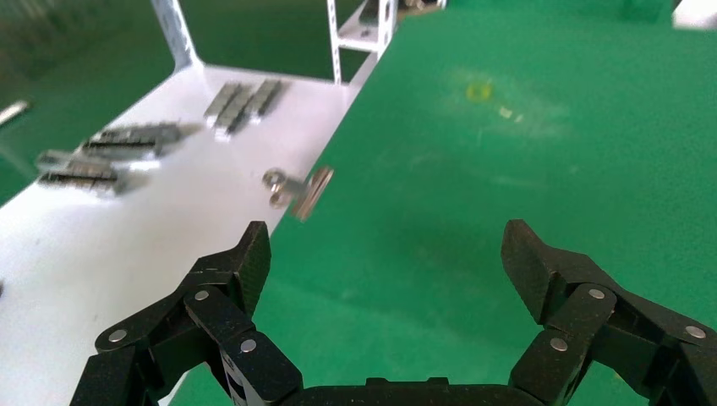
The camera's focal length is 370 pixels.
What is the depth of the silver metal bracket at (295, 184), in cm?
37.7
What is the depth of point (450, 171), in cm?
40.3
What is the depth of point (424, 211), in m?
0.360
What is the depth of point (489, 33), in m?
0.618
